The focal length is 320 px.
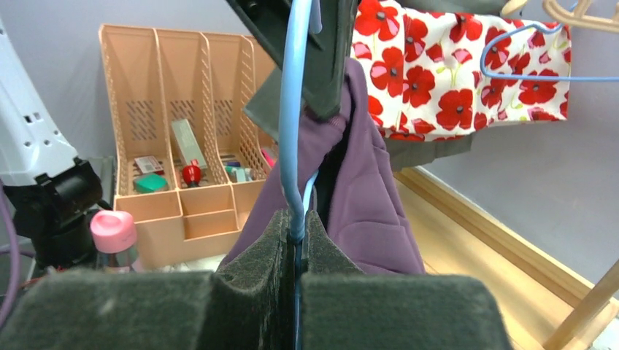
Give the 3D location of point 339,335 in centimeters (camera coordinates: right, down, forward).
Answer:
(0.3, 1.5, 3.0)

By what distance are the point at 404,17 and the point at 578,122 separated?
386 millimetres

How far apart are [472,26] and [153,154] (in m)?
0.64

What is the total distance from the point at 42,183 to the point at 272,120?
276 mm

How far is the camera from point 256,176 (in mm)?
648

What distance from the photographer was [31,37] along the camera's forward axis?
1.720 feet

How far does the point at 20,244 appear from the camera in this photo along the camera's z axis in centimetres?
43.9

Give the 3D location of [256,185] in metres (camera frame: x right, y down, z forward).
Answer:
(-0.091, 0.014, 0.530)

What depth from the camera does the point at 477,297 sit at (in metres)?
0.03

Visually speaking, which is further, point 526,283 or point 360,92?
point 526,283

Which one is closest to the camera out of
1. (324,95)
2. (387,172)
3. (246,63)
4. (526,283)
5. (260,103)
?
(324,95)

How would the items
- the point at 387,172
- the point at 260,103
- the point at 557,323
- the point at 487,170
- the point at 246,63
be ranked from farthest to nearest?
the point at 487,170
the point at 246,63
the point at 557,323
the point at 260,103
the point at 387,172

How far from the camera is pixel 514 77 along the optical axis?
0.49 m

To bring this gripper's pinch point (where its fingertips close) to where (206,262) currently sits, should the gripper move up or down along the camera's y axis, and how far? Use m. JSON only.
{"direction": "down", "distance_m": 0.111}

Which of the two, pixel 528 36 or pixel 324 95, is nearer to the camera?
pixel 324 95

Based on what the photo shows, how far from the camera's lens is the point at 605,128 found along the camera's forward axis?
51.3 cm

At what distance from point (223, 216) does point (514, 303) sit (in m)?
0.47

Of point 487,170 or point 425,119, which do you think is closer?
point 425,119

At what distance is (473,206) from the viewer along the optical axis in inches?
25.01

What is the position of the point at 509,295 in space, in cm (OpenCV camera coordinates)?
(31.7, 19.1, 50.2)

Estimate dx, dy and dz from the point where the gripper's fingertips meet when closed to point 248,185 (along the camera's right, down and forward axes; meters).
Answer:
(-0.098, -0.005, 0.373)

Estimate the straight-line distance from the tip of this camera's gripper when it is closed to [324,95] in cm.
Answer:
6.4

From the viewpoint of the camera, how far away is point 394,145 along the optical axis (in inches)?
23.60

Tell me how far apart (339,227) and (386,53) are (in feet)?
0.96

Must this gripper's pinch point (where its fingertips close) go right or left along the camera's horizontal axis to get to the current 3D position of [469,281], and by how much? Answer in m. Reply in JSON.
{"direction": "right", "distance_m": 0.022}

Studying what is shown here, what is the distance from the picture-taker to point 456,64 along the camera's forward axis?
0.44 meters

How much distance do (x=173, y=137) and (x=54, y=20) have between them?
0.874ft
